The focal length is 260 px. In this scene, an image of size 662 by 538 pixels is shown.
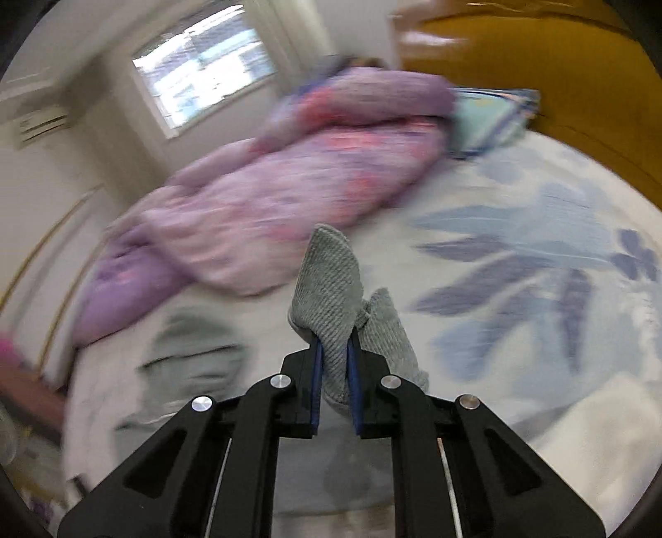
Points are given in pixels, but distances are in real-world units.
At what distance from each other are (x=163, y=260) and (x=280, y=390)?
2.710 ft

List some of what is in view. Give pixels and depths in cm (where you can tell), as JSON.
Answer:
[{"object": "bed", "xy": [538, 198], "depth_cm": 42.1}, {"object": "window", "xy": [203, 62]}, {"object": "bunched purple quilt", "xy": [269, 198], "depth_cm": 58.9}, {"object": "pillow", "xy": [488, 120], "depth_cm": 56.7}]

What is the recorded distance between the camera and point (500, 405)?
0.806 ft

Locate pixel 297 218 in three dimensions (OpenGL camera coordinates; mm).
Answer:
(-67, 107, -520)

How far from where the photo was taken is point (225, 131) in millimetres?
2483

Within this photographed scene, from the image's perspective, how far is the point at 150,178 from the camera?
2.439m

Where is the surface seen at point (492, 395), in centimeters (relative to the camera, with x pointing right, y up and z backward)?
(21.9, -16.9, -25.9)

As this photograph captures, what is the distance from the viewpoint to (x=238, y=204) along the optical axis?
616 millimetres

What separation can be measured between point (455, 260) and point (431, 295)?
88mm

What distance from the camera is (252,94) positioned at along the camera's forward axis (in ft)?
7.550

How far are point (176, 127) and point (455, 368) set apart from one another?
3.402 metres

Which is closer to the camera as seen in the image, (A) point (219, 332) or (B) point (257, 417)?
(B) point (257, 417)

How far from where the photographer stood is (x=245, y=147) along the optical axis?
848 millimetres

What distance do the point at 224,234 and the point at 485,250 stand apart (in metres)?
0.588

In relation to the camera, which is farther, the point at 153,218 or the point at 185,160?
the point at 185,160

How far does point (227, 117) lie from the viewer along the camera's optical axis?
7.854ft

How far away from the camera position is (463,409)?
2.52 inches

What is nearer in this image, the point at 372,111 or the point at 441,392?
the point at 441,392
